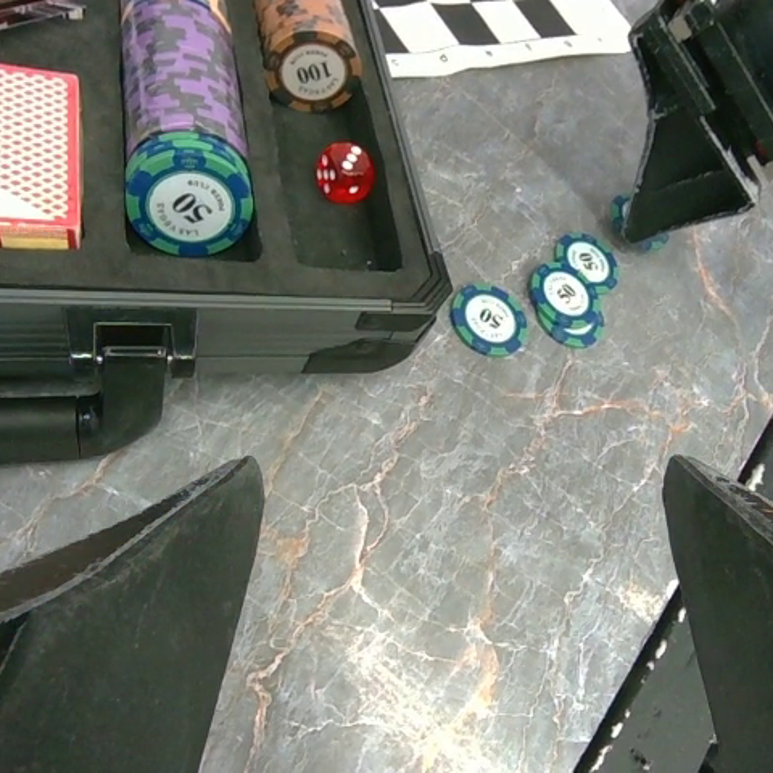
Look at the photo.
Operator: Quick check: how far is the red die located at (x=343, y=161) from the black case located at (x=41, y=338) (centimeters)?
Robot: 12.8 cm.
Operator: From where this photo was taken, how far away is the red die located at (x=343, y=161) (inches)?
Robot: 10.8 in.
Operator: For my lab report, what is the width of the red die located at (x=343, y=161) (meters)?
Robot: 0.023 m.
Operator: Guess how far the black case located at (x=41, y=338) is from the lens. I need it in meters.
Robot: 0.204 m.
